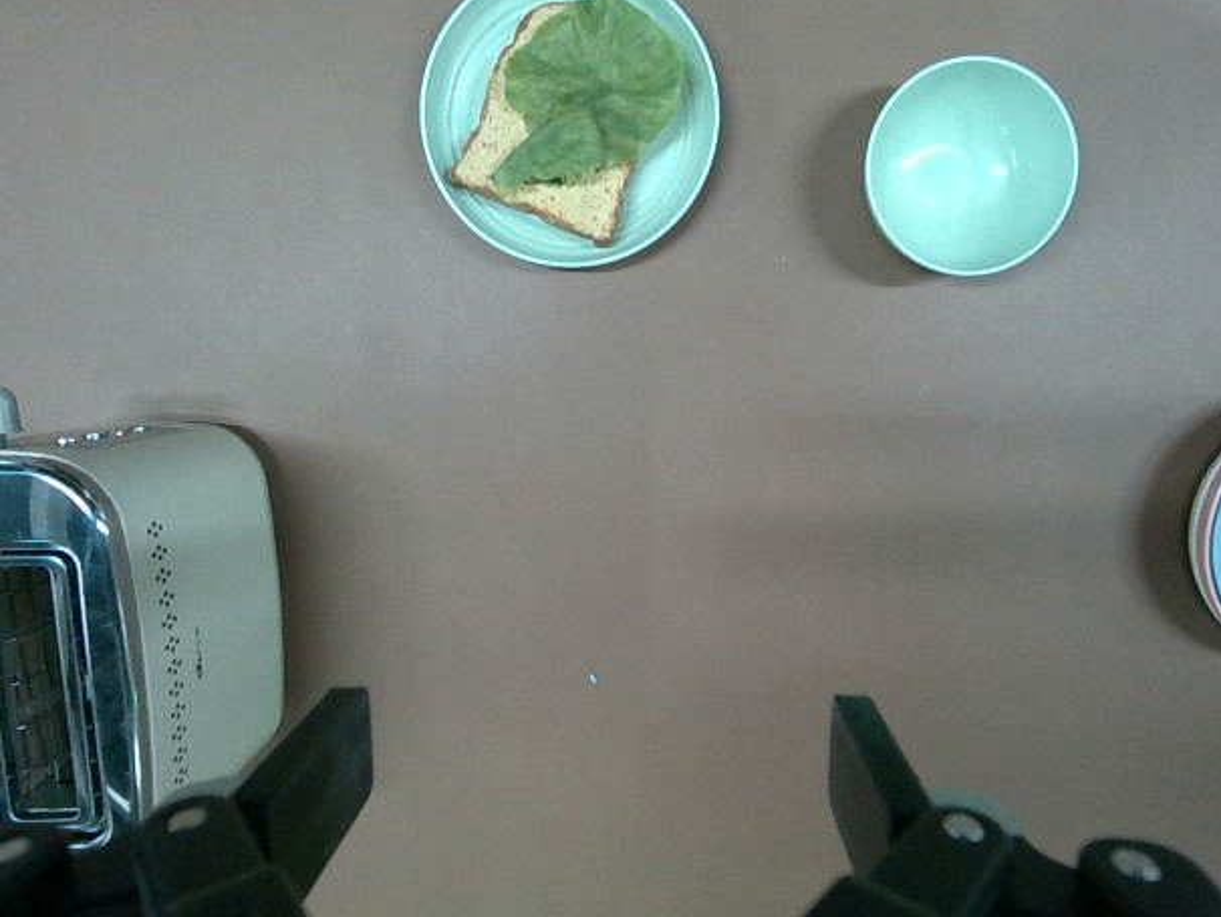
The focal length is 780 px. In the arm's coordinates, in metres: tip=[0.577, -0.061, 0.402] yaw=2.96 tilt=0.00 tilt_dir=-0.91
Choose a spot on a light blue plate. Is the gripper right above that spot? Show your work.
Light blue plate: at (669, 180)
Going straight down, the gripper lands at: (639, 480)
Offset right in the picture ≈ 0.026 m
Offset up in the picture ≈ 0.209 m
Picture right, in the arm's axes = (cos(yaw), sin(yaw)) = (cos(2.96), sin(2.96)) = (-0.984, 0.181)
Picture up, in the arm's axes = (-sin(yaw), cos(yaw)) = (-0.181, -0.984)
Move = offset right × picture right + offset up × picture up = 0.026 × (-0.984, 0.181) + 0.209 × (-0.181, -0.984) = (-0.063, -0.201) m
Goal = tip + move = (0.577, -0.061) + (-0.063, -0.201) = (0.514, -0.262) m
Distance to move = √((-0.063)² + (-0.201)²) = 0.211 m
Lined up (within 0.02 m)? 0.211 ≥ 0.02, so no
